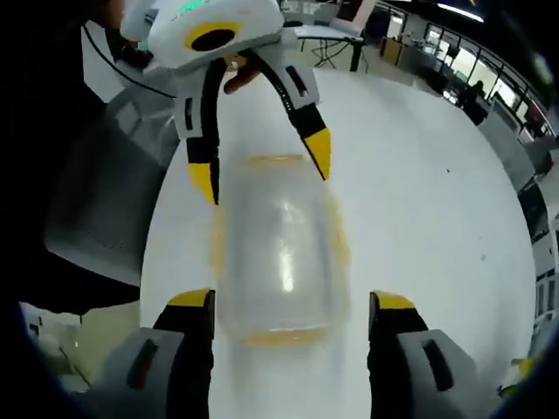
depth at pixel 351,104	38 centimeters.
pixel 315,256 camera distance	22 centimeters.
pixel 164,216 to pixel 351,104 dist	47 centimeters.
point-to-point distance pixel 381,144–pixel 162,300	45 centimeters.
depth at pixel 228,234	23 centimeters.
